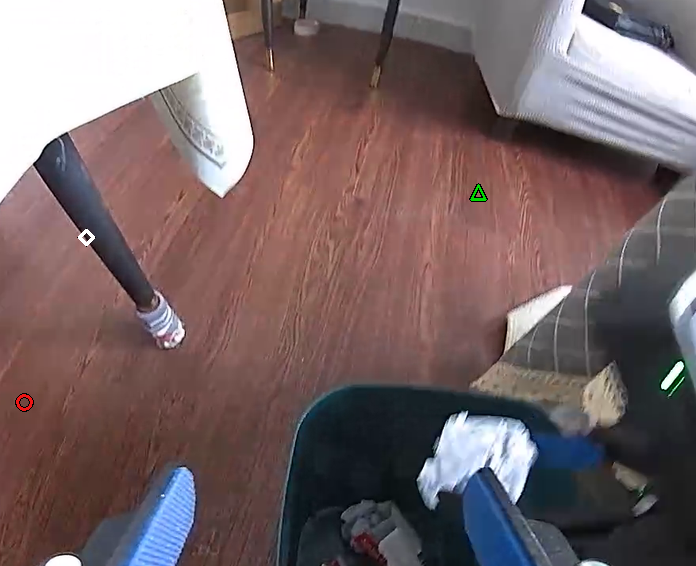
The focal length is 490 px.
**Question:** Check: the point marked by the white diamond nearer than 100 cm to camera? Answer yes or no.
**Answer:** Yes.

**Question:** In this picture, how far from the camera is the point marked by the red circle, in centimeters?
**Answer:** 58.0 cm, roughly.

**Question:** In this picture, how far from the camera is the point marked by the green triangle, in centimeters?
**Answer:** I'd say 101.1 cm.

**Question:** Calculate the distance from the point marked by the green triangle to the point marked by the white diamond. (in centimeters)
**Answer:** Somewhere around 78.9 cm.

